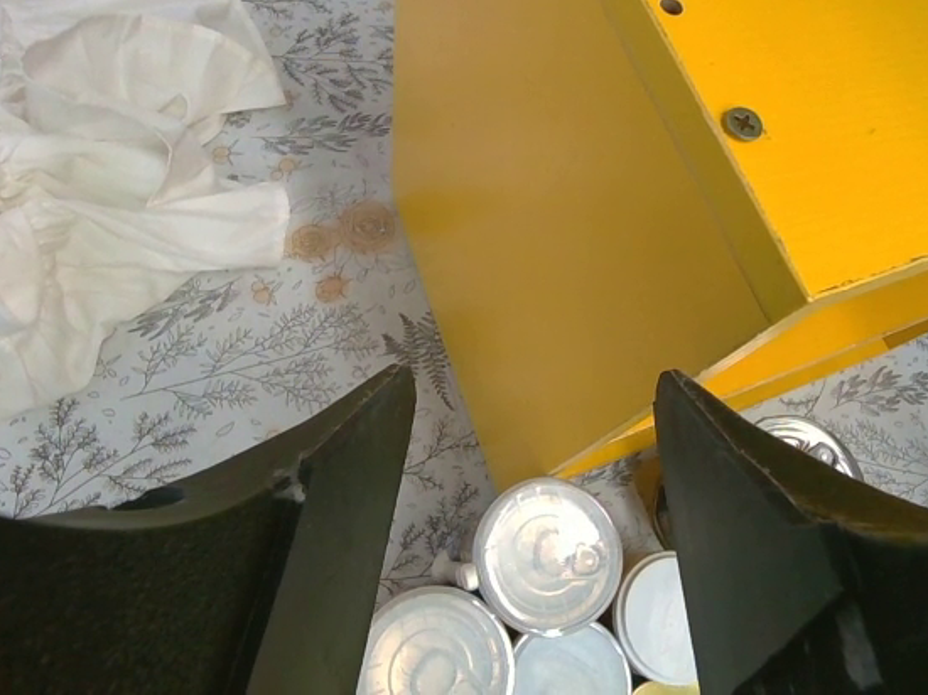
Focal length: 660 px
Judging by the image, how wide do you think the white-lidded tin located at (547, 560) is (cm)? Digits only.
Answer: 6.6
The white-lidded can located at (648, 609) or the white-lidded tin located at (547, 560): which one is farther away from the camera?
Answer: white-lidded can
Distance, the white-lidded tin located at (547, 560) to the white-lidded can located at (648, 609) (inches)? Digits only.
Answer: 3.9
